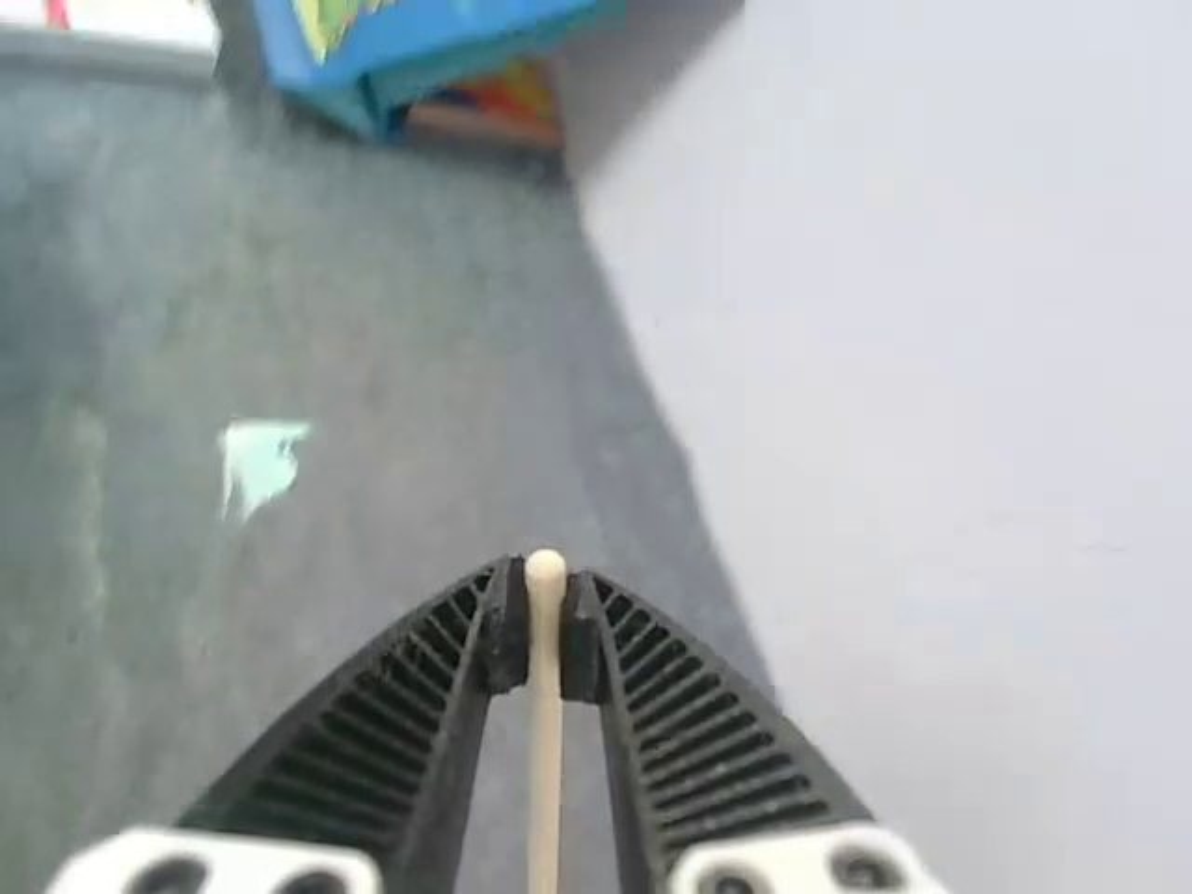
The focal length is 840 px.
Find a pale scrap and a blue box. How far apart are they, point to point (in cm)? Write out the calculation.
Pale scrap: pixel (263, 464), depth ~ 37.0 cm
Blue box: pixel (412, 38), depth ~ 45.0 cm
Gap across the image ~ 23.1 cm
Depth gap = 45.0 - 37.0 = 8.0 cm
Straight-line distance = sqrt(gap across the image**2 + depth gap**2) = sqrt(23.1**2 + 8.0**2) = 24.4 cm
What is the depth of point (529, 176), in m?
0.563
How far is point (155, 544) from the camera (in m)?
0.331
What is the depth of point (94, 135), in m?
0.388
